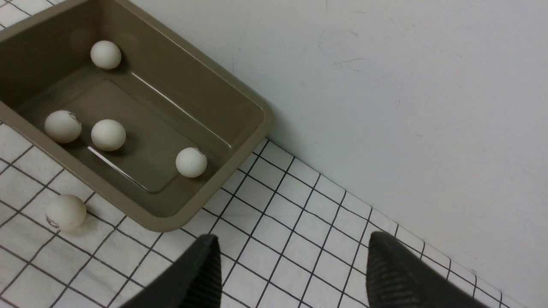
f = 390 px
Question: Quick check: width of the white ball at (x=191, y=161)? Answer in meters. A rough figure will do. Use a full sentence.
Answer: The estimated width of the white ball at (x=191, y=161) is 0.04 m.

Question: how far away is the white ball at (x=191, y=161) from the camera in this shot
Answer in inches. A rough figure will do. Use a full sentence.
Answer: The estimated depth of the white ball at (x=191, y=161) from the camera is 19 in.

